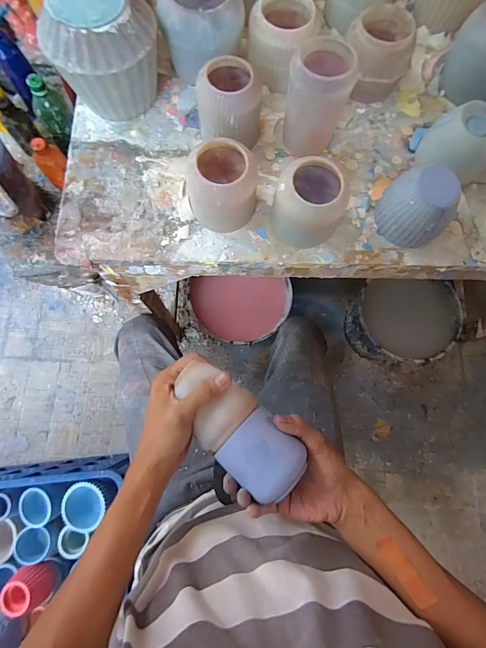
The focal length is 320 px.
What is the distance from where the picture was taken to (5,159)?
0.644 metres

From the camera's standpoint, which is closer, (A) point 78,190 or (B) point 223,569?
(B) point 223,569

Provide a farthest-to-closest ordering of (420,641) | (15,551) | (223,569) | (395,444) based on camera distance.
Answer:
1. (395,444)
2. (15,551)
3. (223,569)
4. (420,641)

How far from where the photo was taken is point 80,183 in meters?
0.407

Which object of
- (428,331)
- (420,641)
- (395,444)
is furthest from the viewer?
(395,444)

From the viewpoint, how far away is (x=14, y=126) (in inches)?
29.48

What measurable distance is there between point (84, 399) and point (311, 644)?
1.030m

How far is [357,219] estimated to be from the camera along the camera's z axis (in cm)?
41.1

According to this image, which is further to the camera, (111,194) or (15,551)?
(15,551)

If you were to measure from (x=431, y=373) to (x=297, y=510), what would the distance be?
1010 millimetres

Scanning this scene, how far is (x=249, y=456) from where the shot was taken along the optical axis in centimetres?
31.0

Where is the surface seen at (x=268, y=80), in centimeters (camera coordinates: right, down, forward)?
(3.5, -33.2, 44.2)

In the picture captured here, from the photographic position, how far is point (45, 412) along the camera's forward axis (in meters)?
1.079

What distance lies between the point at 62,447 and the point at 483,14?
134.9 cm

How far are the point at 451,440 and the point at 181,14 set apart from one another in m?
1.309

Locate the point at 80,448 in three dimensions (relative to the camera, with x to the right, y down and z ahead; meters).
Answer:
(-0.528, 0.405, 1.048)

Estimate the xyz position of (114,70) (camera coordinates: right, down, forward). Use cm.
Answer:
(-14.0, -27.5, 35.0)

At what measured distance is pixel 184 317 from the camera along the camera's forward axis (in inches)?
44.84

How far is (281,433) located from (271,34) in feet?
1.551

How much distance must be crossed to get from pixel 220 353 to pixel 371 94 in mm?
847

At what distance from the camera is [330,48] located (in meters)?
0.351

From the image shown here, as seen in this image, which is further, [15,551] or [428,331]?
[428,331]

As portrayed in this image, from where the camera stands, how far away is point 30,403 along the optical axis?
1.083 meters
